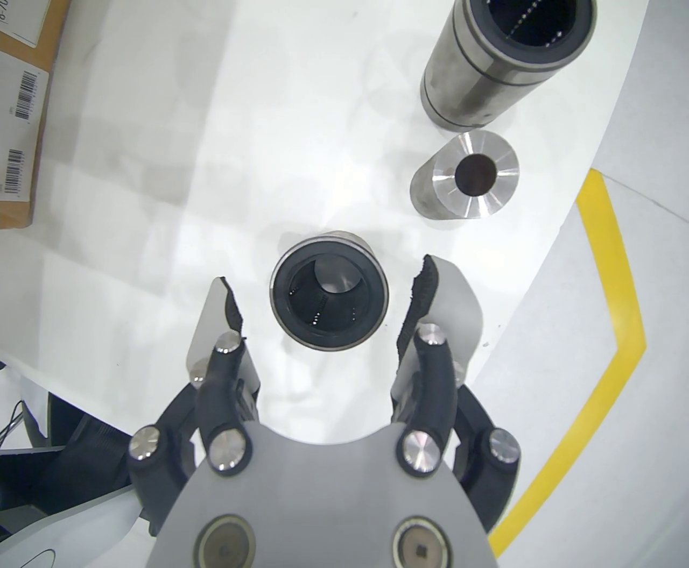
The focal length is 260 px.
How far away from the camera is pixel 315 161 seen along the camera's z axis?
0.165m

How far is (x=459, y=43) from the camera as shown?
3.66 inches

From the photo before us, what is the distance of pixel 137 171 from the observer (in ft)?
0.590

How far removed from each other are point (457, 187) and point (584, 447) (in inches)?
49.43

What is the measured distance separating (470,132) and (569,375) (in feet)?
3.428

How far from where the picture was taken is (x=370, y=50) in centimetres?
14.8

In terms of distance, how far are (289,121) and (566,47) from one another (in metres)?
0.140

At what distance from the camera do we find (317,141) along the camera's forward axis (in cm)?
16.2

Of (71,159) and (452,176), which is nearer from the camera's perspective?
(452,176)

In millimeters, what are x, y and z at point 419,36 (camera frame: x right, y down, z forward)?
(52, -141, 143)

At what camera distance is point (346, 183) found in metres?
0.165

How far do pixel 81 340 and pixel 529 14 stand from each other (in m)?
0.371

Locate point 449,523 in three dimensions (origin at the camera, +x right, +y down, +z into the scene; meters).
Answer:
(0.023, 0.049, 0.046)

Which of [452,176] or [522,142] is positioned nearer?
[452,176]

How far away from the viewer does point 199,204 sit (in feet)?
0.588

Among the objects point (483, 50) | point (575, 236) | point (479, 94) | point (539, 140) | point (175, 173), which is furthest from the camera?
point (575, 236)

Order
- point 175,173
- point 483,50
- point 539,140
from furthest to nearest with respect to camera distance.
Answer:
1. point 175,173
2. point 539,140
3. point 483,50

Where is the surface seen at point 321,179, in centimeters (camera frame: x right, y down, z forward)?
(-0.8, -6.0, 16.6)

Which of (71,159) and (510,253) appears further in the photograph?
(71,159)

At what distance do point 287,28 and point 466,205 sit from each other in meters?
0.156

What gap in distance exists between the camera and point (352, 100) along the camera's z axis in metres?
0.155

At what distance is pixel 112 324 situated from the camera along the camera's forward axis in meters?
0.207

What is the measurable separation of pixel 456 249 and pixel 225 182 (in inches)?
6.32
